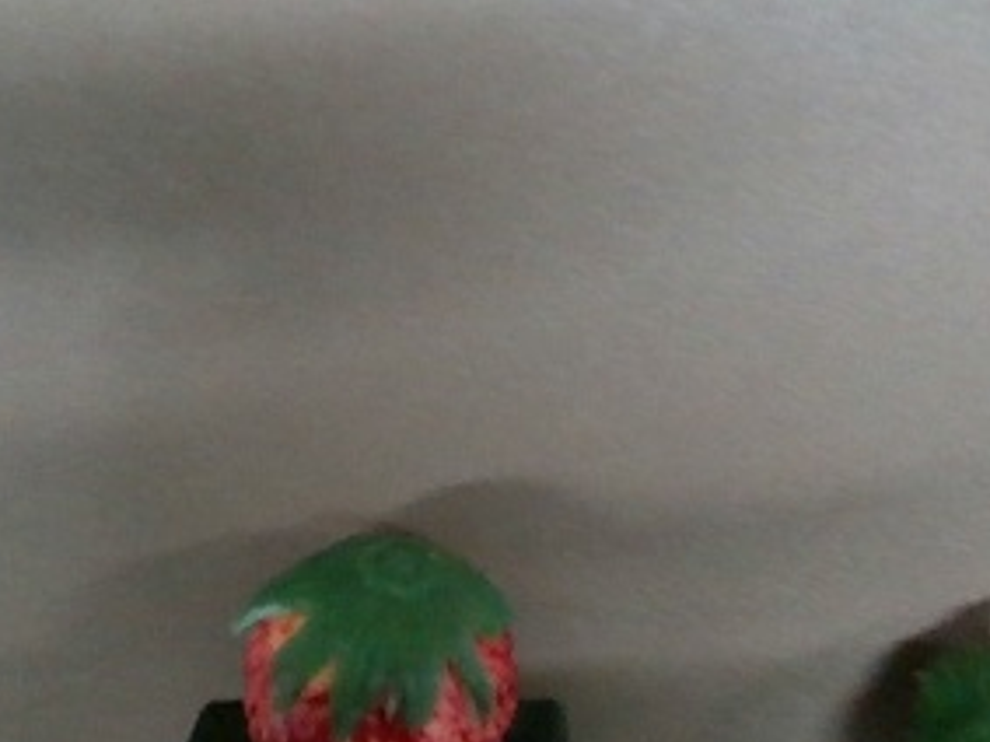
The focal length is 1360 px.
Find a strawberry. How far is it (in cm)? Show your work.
Position in the image: (379, 659)
Edge pixels: (245, 707), (516, 674)
Size in the image = √((516 - 245)² + (707 - 674)²) = 273 px
Actual size ≈ 2.8 cm
Depth = focal length · actual size / size in the image = 1360 · 2.8 / 273 = 13.9 cm
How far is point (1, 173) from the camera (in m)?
0.150
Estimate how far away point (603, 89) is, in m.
0.150
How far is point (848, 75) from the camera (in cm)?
15.1
